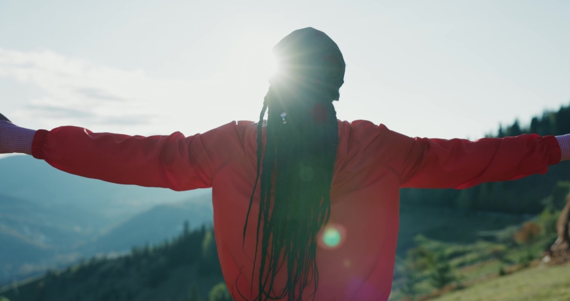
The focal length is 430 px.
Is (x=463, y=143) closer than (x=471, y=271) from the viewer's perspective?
Yes

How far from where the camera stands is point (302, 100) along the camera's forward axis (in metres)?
2.09

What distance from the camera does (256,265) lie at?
2023 millimetres

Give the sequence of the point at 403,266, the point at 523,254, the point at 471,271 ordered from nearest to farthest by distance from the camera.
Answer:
the point at 523,254
the point at 471,271
the point at 403,266

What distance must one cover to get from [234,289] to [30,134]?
1.24 m

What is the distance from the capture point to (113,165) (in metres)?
1.99

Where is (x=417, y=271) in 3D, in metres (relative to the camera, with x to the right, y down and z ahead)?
(19.29, 17.56, 62.00)

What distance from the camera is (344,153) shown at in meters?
2.05

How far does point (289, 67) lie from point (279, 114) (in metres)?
0.24

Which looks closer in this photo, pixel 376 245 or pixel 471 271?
pixel 376 245

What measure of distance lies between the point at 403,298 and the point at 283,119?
2008 inches

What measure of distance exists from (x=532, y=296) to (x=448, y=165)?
38.3ft

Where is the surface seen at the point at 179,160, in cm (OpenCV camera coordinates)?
(-50, 5, 201)

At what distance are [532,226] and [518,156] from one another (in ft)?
201

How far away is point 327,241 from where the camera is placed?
2059 millimetres

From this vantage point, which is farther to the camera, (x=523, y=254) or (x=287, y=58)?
(x=523, y=254)

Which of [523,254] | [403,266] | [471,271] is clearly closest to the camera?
[523,254]

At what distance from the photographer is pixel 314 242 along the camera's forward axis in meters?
2.01

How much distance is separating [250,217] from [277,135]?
409 mm

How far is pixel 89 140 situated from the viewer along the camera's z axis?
1.99 m

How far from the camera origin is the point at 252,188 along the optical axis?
2.03 metres

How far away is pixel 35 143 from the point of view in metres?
2.04

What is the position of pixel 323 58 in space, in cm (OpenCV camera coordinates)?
(19, -45, 209)
